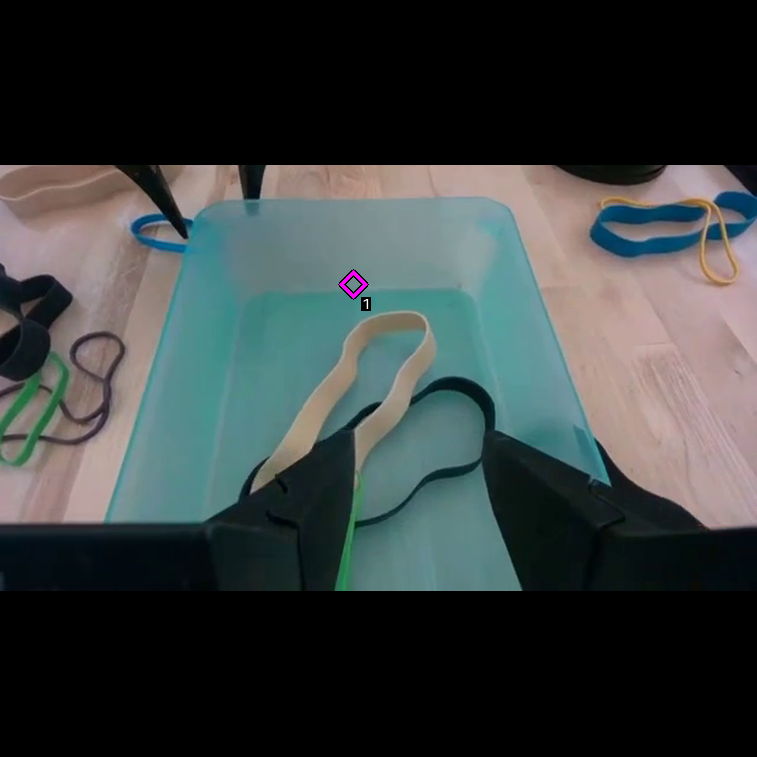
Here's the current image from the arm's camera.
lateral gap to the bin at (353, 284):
0.030 metres left
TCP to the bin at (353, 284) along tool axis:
0.186 metres
